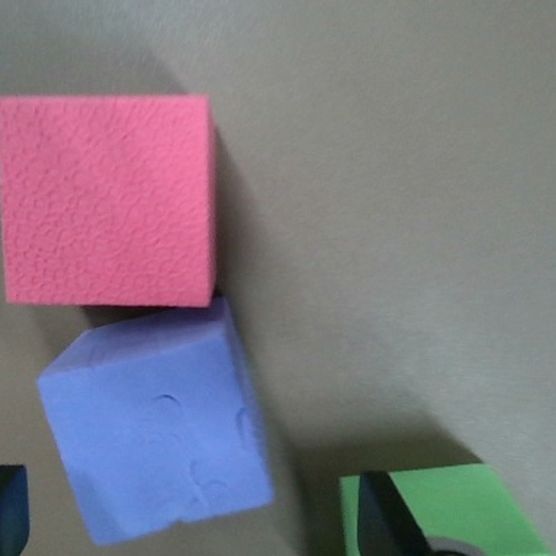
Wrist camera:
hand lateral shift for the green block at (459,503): 9.6 cm right
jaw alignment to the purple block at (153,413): 1.1 cm left, then 2.6 cm up
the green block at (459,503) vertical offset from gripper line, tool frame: 2.3 cm down
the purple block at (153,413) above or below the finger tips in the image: above
